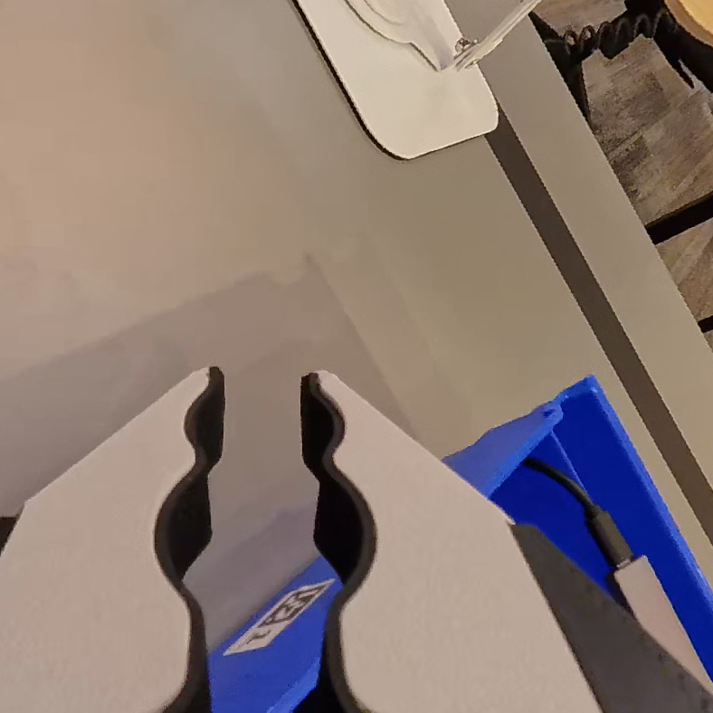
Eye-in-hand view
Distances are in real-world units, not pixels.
Operator: Distance from the point at (489, 671) to the point at (674, 53)?
Robot: 212 centimeters
Operator: How distant is the point at (194, 185) from the point at (667, 679)?
Robot: 31 centimeters
Operator: depth from camera for the point at (246, 156)
Robot: 37 centimeters
